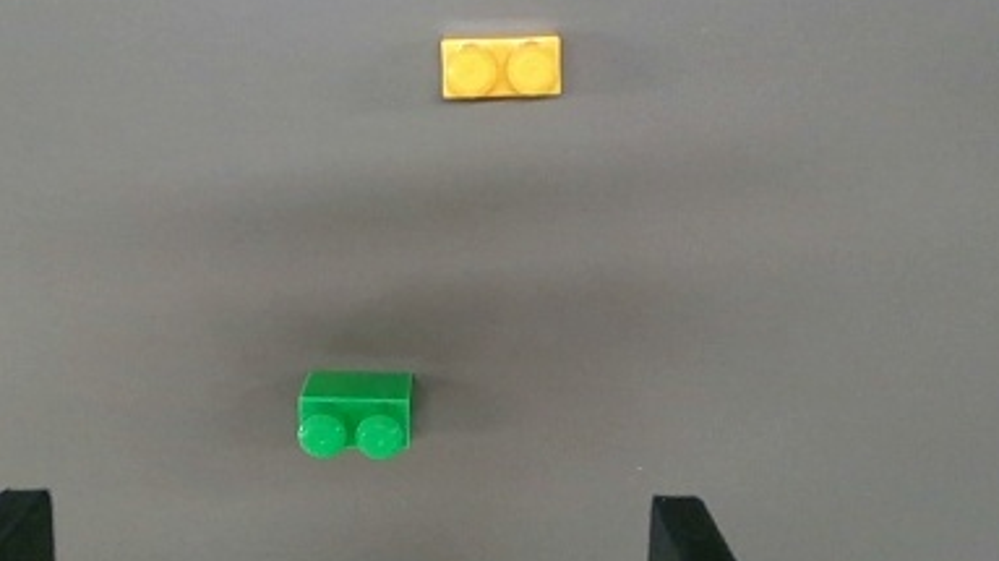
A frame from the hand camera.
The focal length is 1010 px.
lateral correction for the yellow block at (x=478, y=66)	Right.
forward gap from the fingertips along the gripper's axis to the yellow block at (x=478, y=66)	37 centimeters.
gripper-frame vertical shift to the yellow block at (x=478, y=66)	7 centimeters up.
